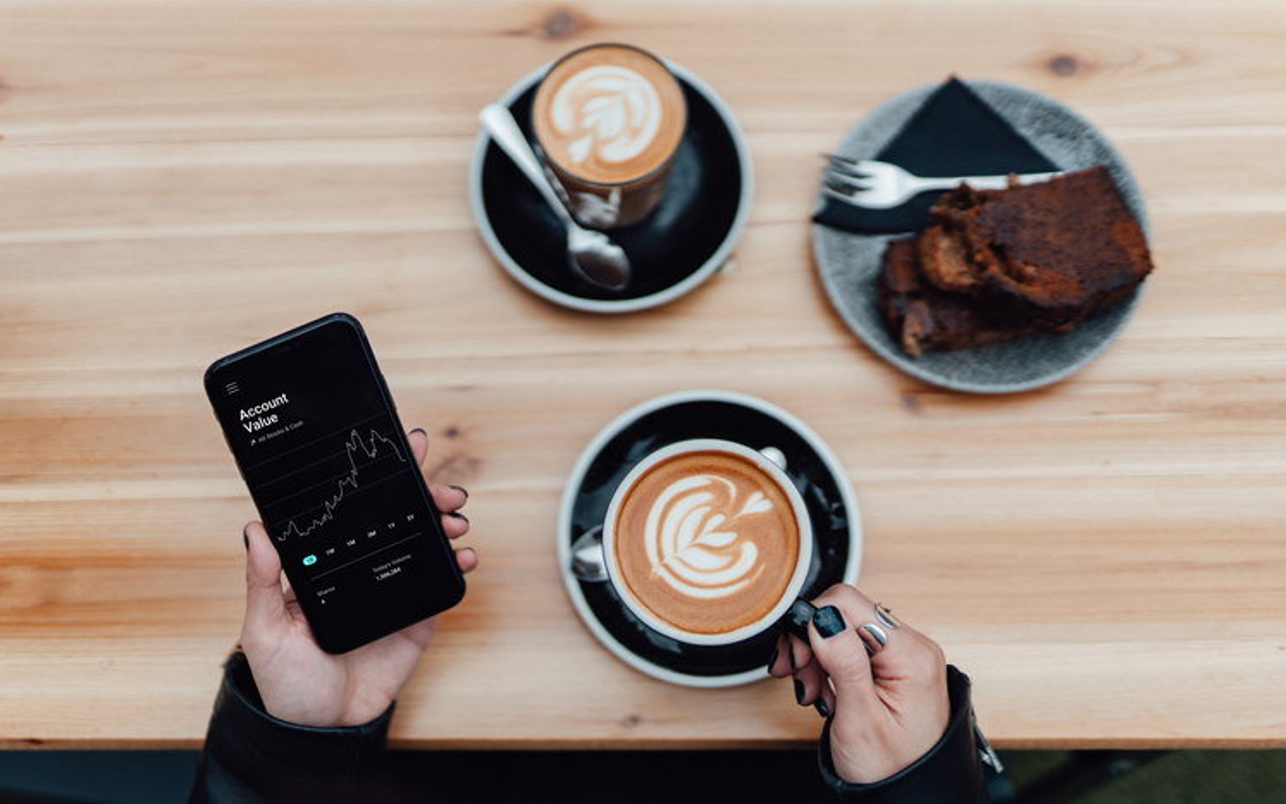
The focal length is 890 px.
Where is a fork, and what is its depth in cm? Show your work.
Location: (899, 183)
Endpoints: (823, 185), (1061, 174)
Size in pixels = √((1061 − 823)² + (185 − 174)²) = 238 px
Physical size ≈ 12.3 cm
Distance from the camera = focal length × physical size ÷ size in pixels = 890 × 12.3 ÷ 238 = 46.0 cm
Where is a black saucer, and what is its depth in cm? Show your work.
Location: (710, 426)
Endpoints: (610, 646), (789, 415)
Size in pixels = √((789 − 610)² + (646 − 415)²) = 292 px
Physical size ≈ 14.1 cm
Distance from the camera = focal length × physical size ÷ size in pixels = 890 × 14.1 ÷ 292 = 43.0 cm
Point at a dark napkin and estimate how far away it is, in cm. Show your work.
Location: (940, 154)
Endpoints: (822, 224), (1004, 119)
Size in pixels = √((1004 − 822)² + (224 − 119)²) = 210 px
Physical size ≈ 11.0 cm
Distance from the camera = focal length × physical size ÷ size in pixels = 890 × 11.0 ÷ 210 = 46.6 cm
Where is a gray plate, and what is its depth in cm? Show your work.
Location: (868, 250)
Endpoints: (937, 384), (1026, 92)
Size in pixels = √((1026 − 937)² + (384 − 92)²) = 305 px
Physical size ≈ 15.7 cm
Distance from the camera = focal length × physical size ÷ size in pixels = 890 × 15.7 ÷ 305 = 45.8 cm
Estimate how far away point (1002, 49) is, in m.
0.487
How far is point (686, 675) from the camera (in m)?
0.419
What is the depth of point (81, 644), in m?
0.449
